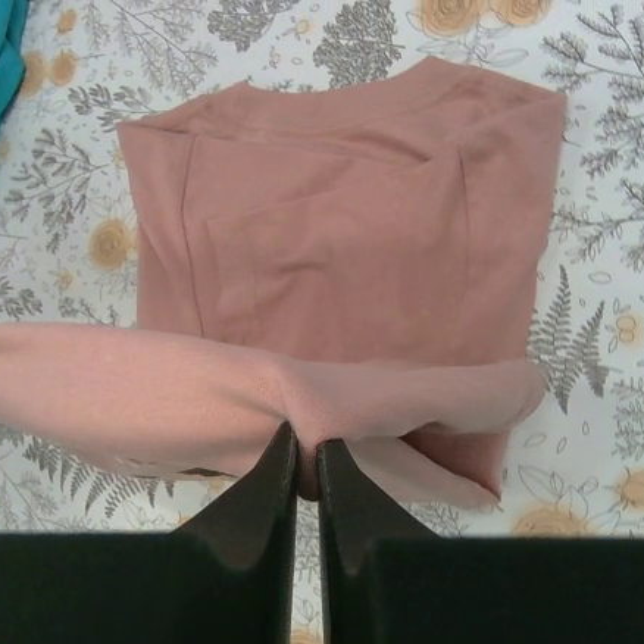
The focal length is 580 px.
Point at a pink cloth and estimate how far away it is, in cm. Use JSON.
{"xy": [174, 403], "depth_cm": 18.0}
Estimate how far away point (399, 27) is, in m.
0.35
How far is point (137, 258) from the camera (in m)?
0.43
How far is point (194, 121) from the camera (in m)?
0.41
